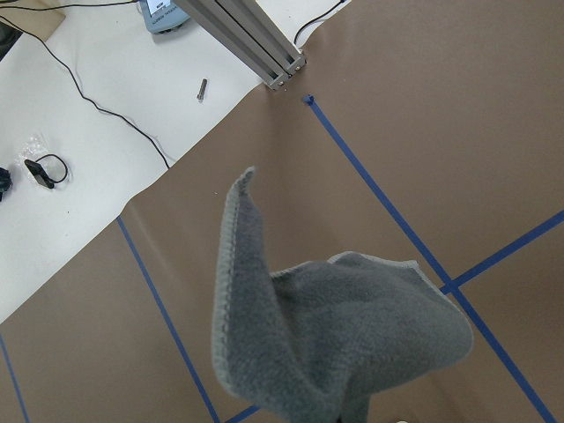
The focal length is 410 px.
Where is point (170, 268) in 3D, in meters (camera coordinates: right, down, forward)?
(-0.189, 0.098, 0.684)

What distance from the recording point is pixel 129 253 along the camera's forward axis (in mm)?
723

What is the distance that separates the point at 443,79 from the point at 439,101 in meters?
0.029

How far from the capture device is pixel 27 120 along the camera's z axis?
3.406ft

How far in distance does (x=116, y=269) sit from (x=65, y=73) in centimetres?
56.6

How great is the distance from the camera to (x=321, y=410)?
5.86 inches

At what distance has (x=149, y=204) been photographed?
0.714 metres

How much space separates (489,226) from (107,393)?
67.4 cm

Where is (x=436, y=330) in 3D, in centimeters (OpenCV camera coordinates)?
(8.0, 6.2, 21.2)

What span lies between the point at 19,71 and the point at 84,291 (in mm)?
687

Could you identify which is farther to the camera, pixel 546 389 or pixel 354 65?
pixel 354 65

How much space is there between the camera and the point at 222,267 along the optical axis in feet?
0.536

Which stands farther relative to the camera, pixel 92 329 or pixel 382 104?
pixel 92 329

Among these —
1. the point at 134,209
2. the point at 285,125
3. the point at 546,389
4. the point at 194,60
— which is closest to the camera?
the point at 546,389

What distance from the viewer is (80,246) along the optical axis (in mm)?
916

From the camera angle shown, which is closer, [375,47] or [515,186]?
[515,186]

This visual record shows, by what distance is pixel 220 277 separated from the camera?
16.1 cm

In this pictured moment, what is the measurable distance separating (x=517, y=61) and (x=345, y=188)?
0.260m

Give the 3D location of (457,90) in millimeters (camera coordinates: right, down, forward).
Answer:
(224, -154, 522)

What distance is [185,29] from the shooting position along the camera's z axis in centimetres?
85.4

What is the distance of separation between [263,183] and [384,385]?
46.1 centimetres

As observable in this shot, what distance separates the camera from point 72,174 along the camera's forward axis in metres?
0.951

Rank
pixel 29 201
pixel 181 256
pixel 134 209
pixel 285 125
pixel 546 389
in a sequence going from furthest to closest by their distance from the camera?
pixel 29 201
pixel 134 209
pixel 181 256
pixel 285 125
pixel 546 389
